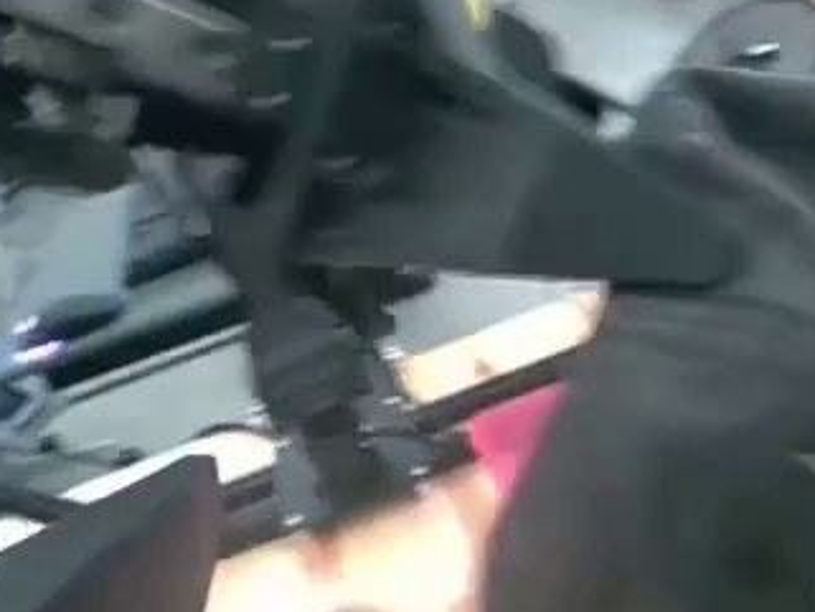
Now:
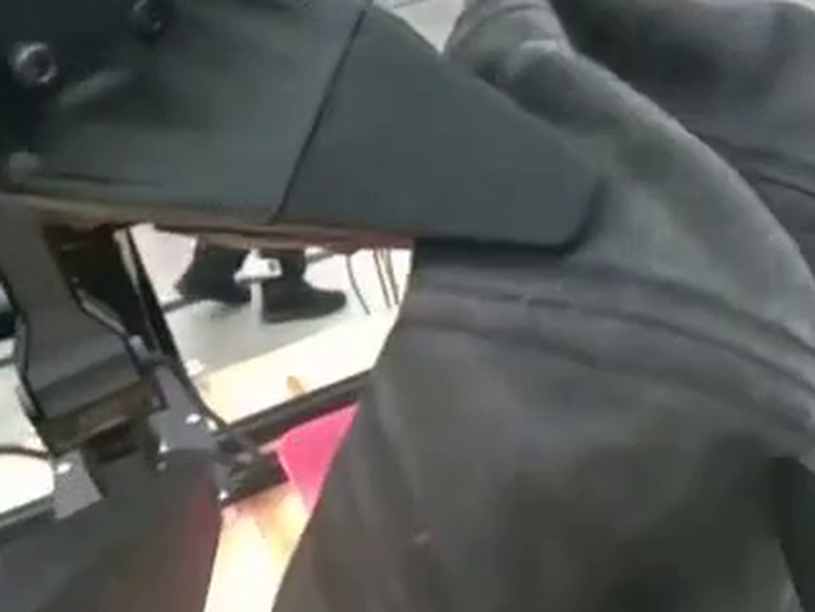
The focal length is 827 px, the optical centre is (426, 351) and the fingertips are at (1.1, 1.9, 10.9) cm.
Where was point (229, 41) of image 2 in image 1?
[461, 141]
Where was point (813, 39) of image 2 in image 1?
out of view
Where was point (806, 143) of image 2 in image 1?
out of view
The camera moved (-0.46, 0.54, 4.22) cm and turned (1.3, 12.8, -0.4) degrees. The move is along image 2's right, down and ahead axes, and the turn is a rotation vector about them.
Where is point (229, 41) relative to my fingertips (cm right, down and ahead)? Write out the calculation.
In image 1: (461, 141)
Lens distortion: small
Without the rotation = (461, 141) rotated by (-1.3, -12.8, 0.4) degrees = (276, 157)
Disparity in y = 157 - 41 = 116 px
Pixels from centre = 157 - 351 = -194 px
Depth = (focal length · move down - pixels from centre · move ahead) / disparity = (827 · 0.54 - (-194) · 4.22) / 116 = (446.58 - (-818.68)) / 116 = 1265.26 / 116 = 10.9 cm
Right of the camera = (x - centre x) · depth / focal length = (229 - 426) · 10.9 / 827 = -2.6 cm
Down from the camera = (y - centre y) · depth / focal length = (41 - 351) · 10.9 / 827 = -4.1 cm
From the fingertips = (right, down, depth) - fingertips = (-2.6, -4.1, 10.9) - (1.1, 1.9, 10.9) = (-3.7, -6.0, 0.0) cm
Would closing now pinch that exact spot? no
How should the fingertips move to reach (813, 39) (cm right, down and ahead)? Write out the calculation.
In image 1: out of view, so can't triangulate
Estimated depth ≈ 11.4 cm
Right of the camera = (x - centre x) · depth / focal length = (813 - 426) · 11.4 / 827 = 5.3 cm
Down from the camera = (y - centre y) · depth / focal length = (39 - 351) · 11.4 / 827 = -4.3 cm
From the fingertips = (right, down, depth) - fingertips = (5.3, -4.3, 11.4) - (1.1, 1.9, 10.9) = (4.2, -6.2, 0.5) cm
Would closing now pinch that exact spot? no
